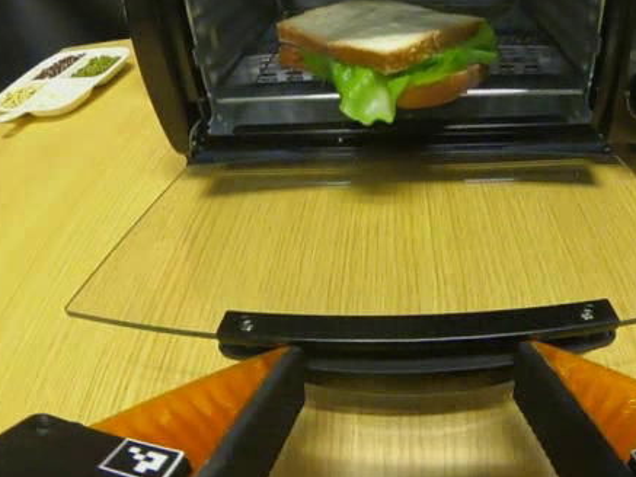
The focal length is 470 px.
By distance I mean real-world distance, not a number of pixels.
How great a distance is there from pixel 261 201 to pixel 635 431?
236 millimetres

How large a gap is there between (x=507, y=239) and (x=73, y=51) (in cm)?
54.0

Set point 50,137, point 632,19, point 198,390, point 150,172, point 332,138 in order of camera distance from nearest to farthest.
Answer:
point 198,390 < point 632,19 < point 332,138 < point 150,172 < point 50,137

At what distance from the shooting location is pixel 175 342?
0.710ft

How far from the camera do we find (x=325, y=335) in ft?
0.514

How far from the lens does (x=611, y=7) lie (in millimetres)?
174

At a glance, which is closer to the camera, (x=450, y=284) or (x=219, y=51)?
(x=450, y=284)

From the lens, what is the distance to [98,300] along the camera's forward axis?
23.9 centimetres

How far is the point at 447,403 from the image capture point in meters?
0.175

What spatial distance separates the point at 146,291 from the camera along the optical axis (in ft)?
0.790

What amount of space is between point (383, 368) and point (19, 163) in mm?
371

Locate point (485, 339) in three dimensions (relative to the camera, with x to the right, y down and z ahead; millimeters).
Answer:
(53, 40, 143)

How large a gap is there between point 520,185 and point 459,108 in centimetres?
6.4

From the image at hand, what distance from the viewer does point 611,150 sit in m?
0.254

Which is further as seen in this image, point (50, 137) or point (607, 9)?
point (50, 137)

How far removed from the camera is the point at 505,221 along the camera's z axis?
0.234 metres

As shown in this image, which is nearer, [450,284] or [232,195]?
[450,284]

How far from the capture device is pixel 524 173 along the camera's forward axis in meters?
0.258

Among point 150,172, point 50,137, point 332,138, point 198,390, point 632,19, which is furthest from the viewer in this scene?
point 50,137

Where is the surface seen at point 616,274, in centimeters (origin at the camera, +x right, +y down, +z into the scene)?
(14.4, 2.6, 19.5)

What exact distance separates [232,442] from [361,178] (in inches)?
8.27

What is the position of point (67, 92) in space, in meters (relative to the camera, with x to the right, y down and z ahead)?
(-0.263, -0.149, 0.403)

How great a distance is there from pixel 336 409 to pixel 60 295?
0.174 metres
